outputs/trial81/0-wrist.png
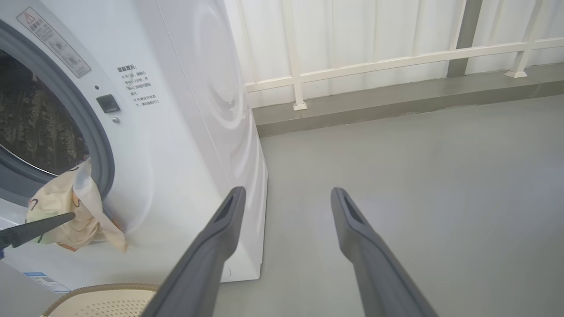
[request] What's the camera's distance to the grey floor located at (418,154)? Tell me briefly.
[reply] Looks like 81.5cm.
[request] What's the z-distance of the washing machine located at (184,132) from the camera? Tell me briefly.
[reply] Somewhere near 28.0cm.
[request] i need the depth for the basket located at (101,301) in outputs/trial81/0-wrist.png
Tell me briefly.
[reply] 45.5cm, roughly.
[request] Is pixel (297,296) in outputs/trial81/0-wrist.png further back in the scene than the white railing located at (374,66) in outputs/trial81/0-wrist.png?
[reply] Nope.
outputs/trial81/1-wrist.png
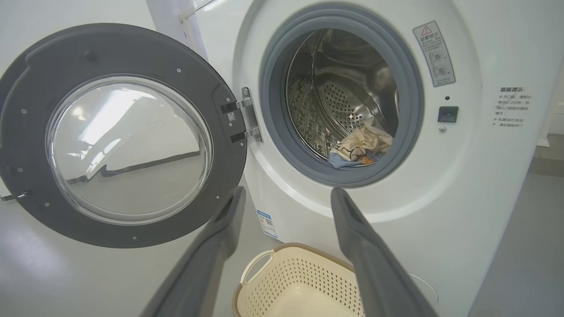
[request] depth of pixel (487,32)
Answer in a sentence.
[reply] The camera is 21.7cm from pixel (487,32).
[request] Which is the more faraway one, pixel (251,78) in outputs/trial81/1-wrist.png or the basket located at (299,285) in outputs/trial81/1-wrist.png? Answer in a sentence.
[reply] The basket located at (299,285) in outputs/trial81/1-wrist.png is farther.
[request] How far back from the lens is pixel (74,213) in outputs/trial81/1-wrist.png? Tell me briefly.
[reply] 42.0cm, roughly.
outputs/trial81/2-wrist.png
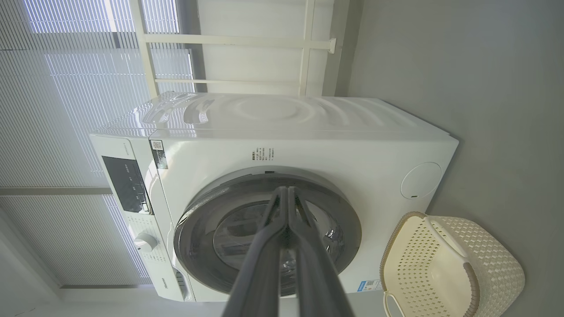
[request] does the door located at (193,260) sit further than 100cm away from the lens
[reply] Nope.
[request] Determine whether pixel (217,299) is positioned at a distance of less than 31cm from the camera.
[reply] Nope.
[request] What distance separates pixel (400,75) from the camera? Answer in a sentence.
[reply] It's about 74.0cm away.
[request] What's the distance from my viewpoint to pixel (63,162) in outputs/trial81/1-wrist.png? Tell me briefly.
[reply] Maybe 38.6cm.
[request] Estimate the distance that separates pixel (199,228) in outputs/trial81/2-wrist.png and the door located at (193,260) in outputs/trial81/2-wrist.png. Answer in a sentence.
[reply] They're about 11.7cm apart.
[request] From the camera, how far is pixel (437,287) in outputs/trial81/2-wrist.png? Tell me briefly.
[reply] Roughly 57.8cm.
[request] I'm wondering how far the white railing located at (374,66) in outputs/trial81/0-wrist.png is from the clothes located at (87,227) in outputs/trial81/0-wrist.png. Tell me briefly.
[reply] Roughly 126.2cm in a straight line.
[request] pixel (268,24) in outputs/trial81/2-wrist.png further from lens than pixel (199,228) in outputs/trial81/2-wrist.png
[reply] Yep.
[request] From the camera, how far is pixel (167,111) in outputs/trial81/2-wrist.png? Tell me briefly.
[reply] Somewhere near 57.4cm.
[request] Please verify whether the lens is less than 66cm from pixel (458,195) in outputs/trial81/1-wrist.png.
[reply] Yep.
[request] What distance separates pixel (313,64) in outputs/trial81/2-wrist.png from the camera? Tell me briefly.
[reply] Estimated at 127.4cm.
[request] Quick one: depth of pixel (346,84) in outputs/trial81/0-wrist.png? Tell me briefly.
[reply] Roughly 124.9cm from the viewpoint.
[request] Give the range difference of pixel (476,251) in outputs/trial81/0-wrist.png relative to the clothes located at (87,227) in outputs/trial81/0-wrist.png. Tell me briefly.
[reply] About 14.4cm further away.
